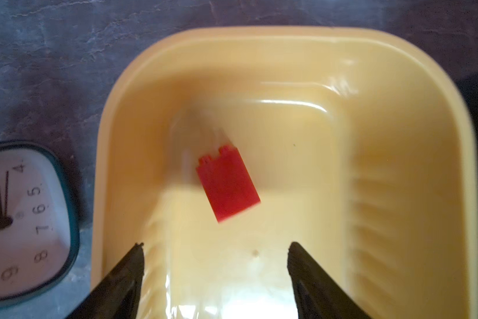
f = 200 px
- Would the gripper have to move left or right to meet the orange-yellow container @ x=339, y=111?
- Right
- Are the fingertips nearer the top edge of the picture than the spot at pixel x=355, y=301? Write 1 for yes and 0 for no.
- 1
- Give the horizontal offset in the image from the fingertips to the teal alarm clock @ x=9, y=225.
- Left by 11.5 centimeters
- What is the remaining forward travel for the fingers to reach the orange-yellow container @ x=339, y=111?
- 7.2 centimeters
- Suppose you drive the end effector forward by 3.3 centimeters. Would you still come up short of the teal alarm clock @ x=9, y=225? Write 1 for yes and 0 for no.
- 0
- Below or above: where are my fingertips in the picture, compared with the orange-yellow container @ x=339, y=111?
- Below
